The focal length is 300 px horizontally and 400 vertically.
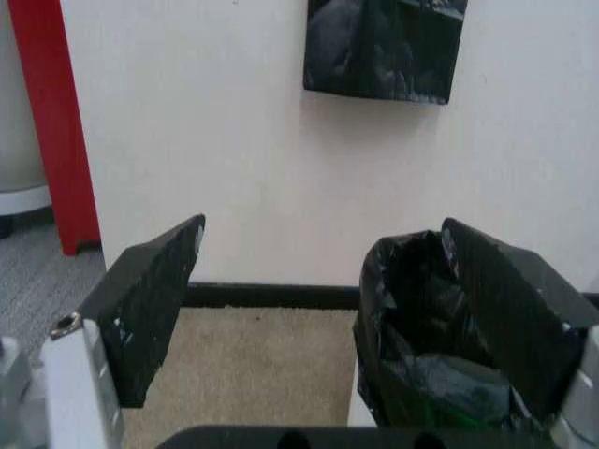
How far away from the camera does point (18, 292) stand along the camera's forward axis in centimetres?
69.0

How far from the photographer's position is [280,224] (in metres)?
0.68

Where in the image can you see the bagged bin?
[426, 332]

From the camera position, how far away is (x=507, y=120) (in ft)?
2.08

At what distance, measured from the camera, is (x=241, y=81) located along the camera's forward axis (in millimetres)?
554

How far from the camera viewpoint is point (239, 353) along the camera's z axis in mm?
647

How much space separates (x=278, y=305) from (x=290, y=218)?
180mm

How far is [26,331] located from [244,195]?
50.0 cm

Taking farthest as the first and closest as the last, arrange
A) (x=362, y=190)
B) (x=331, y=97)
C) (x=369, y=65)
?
(x=362, y=190), (x=331, y=97), (x=369, y=65)

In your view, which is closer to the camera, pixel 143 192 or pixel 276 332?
pixel 143 192

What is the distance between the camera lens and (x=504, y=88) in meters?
0.61

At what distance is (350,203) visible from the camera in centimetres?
67.5

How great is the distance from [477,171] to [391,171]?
0.661ft

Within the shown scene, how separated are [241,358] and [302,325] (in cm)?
16.0

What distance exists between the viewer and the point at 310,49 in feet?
1.70

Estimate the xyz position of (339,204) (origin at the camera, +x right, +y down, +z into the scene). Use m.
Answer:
(0.089, -0.039, 0.673)

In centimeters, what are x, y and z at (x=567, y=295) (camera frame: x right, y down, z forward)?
(7.0, 1.3, 7.8)

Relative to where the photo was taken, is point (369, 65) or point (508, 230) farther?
point (508, 230)
